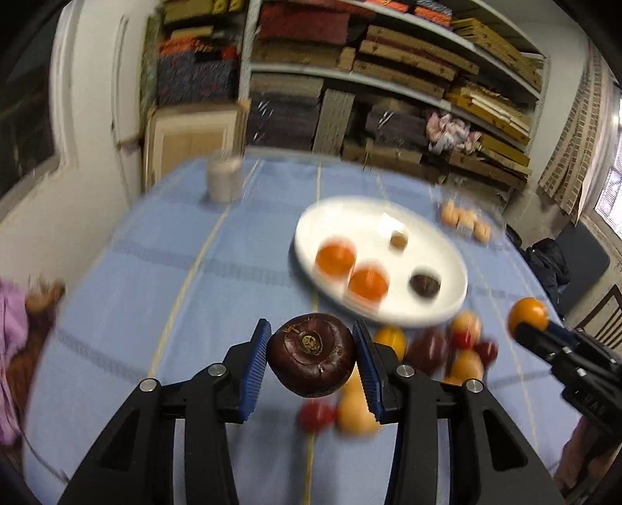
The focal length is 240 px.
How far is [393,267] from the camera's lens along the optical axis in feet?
1.088

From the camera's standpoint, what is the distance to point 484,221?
1.475ft

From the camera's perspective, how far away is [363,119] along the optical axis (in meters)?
1.186

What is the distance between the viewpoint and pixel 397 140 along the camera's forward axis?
1.170m

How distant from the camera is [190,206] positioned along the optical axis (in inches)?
14.99

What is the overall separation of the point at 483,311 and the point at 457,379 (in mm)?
160

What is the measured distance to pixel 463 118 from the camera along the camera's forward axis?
1.038m

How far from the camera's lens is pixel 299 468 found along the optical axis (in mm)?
143

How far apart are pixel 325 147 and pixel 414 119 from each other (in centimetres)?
55.7

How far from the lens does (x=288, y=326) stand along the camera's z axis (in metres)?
0.113

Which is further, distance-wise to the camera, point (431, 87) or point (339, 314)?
point (431, 87)

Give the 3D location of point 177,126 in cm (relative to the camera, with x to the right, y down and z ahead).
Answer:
(-75.2, -77.0, 101.8)

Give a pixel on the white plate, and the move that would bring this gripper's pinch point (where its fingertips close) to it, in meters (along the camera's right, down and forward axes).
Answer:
(447, 307), offset (0.166, 0.018, 0.127)

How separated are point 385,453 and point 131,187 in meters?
1.635

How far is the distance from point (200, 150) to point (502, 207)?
78.74 inches

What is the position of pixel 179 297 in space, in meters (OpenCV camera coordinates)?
(-0.155, 0.038, 0.247)

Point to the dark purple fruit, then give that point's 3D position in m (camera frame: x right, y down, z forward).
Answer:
(311, 356), at (0.000, 0.041, 0.102)

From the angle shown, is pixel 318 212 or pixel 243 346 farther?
pixel 318 212

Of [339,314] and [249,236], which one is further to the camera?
[249,236]
